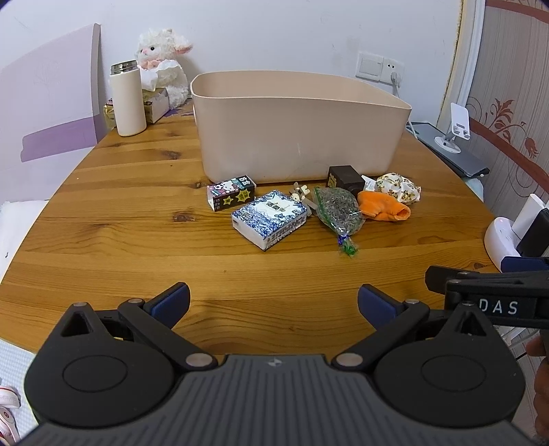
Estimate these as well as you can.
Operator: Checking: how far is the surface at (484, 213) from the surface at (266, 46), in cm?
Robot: 66.5
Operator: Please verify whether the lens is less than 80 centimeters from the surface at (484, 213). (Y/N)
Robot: Y.
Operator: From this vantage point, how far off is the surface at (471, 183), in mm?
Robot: 582
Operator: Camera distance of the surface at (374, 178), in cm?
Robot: 35.5
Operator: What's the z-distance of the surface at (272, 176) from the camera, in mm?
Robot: 307
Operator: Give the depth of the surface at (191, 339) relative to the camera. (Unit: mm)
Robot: 169
